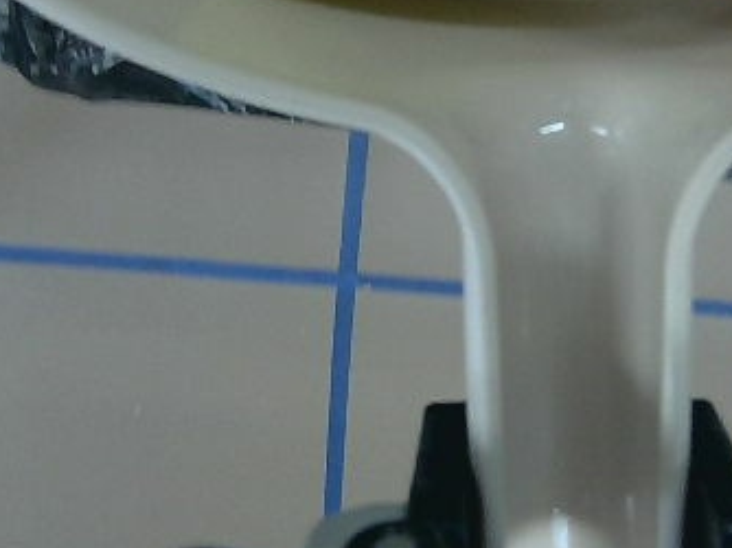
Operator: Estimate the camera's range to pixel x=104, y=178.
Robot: Approx. 0.515 meters.
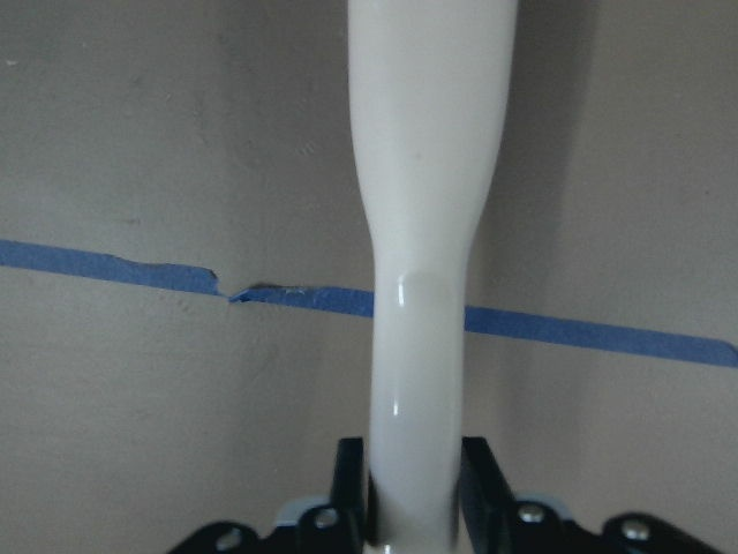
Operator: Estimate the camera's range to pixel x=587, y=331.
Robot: Approx. 0.193 meters.
